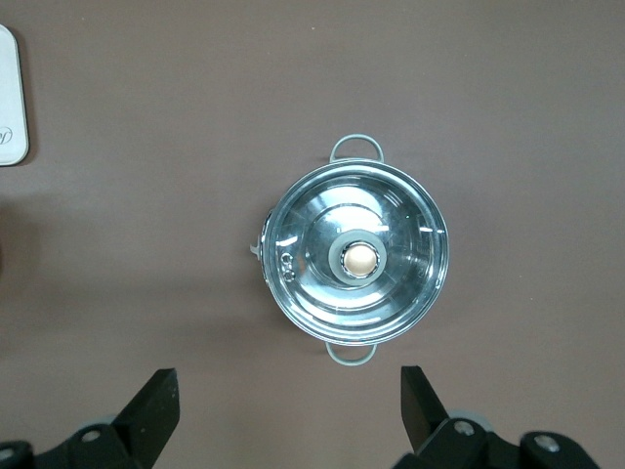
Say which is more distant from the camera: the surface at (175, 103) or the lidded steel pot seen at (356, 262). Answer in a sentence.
The surface at (175, 103) lies farther out.
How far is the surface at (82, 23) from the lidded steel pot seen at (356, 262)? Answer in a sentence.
It comes to 58.0 cm.
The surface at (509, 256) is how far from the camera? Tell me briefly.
61.9 cm, roughly.
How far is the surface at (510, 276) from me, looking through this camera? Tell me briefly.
Depth: 62.1 cm.
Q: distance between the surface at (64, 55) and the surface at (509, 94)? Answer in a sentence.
They're about 71.5 cm apart.
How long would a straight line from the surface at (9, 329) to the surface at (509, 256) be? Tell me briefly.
Approximately 83.8 cm.
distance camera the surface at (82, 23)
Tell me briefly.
Maybe 59.6 cm.
